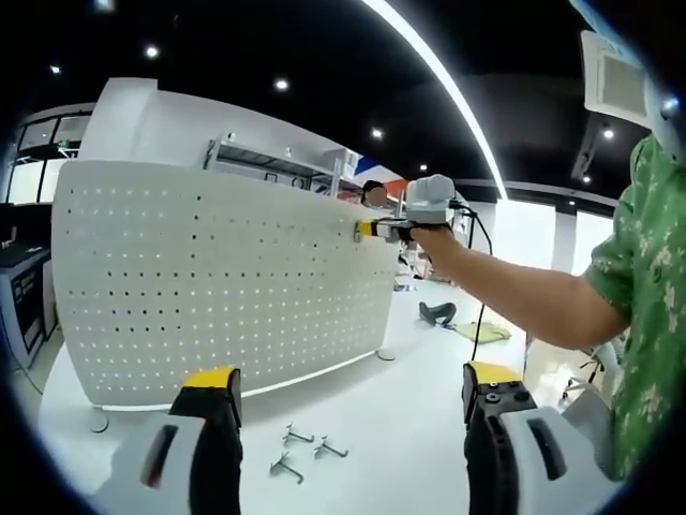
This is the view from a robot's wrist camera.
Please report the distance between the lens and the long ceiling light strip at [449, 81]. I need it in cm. 133.4 cm
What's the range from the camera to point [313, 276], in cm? 40.2 cm
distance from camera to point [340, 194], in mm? 3541 mm
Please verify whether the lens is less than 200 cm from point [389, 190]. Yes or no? no
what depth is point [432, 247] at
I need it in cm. 32.6 cm
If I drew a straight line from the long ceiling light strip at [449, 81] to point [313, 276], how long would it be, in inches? 81.4 in
